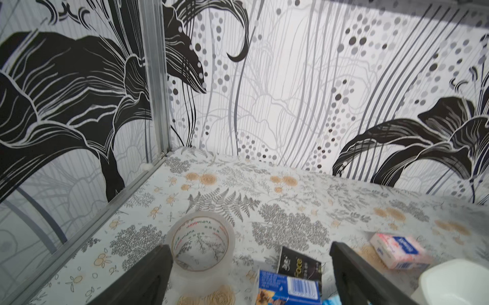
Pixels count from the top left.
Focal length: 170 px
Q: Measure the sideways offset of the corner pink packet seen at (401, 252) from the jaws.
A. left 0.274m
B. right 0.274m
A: B.
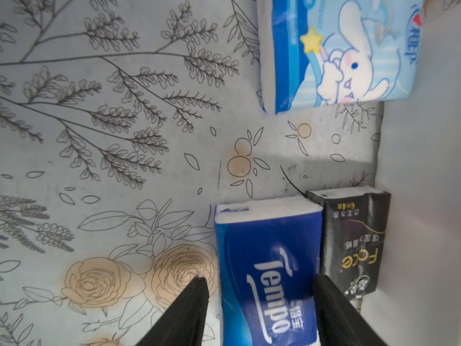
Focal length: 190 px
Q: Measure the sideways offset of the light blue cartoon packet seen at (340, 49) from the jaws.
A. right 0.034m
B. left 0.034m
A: A.
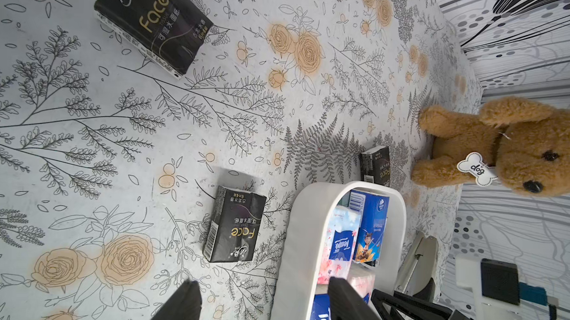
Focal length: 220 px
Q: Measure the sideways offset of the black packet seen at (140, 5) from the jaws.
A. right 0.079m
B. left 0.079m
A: B.
